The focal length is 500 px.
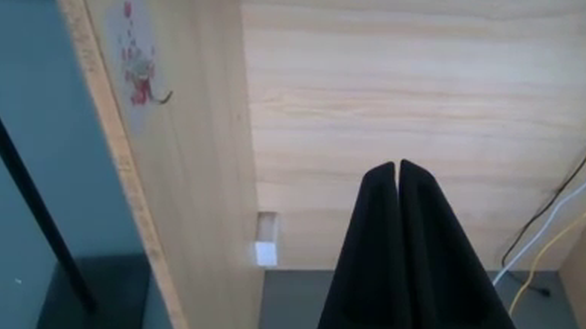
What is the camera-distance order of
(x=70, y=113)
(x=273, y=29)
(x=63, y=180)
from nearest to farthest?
(x=273, y=29) < (x=63, y=180) < (x=70, y=113)

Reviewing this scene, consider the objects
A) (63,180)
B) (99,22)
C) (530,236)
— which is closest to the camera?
(99,22)

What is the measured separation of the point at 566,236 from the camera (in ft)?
3.459

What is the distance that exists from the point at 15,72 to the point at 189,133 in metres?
1.265

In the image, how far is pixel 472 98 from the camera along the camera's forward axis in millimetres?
840

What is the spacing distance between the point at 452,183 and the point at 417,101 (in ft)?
0.717

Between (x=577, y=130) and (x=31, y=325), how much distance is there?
1.117 metres

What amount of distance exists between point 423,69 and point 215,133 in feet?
1.248

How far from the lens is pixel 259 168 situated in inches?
37.85

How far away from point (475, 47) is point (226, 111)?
403 millimetres

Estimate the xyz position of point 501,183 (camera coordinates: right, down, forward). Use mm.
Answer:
(415, 38, 969)

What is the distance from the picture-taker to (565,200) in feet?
3.208

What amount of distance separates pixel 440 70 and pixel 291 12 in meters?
0.252

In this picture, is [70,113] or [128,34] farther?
[70,113]

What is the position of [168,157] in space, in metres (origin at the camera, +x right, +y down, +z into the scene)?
(-0.097, -0.004, 0.426)

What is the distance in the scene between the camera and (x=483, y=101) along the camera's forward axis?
0.844m

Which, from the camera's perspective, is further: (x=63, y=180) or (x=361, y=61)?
(x=63, y=180)

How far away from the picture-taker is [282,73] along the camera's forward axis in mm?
829

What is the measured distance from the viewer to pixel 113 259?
3.826ft

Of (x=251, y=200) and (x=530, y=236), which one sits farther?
(x=530, y=236)

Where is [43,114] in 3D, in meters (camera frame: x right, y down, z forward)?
(-0.641, -0.124, 1.444)

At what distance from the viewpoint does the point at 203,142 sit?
0.551m

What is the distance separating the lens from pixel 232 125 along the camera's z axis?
71.9 cm
